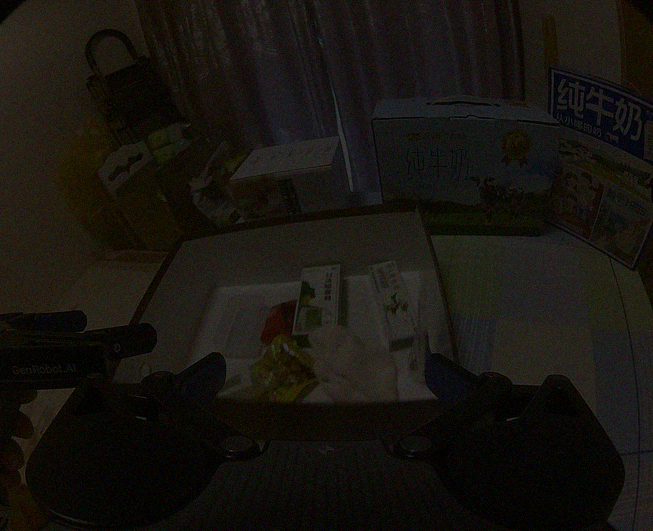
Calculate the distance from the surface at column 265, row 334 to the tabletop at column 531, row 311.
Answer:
356 mm
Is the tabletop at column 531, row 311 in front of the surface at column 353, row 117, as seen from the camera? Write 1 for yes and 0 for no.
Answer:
1
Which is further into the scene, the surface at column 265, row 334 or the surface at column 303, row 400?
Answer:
the surface at column 265, row 334
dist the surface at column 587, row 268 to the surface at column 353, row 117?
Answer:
1216 mm
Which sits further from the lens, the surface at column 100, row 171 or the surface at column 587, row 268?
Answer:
the surface at column 100, row 171
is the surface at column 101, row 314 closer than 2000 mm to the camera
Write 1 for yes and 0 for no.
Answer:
1
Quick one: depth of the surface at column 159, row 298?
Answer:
362 mm
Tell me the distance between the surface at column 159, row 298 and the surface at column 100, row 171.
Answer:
1145 mm
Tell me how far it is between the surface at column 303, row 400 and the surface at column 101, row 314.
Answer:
1119 mm
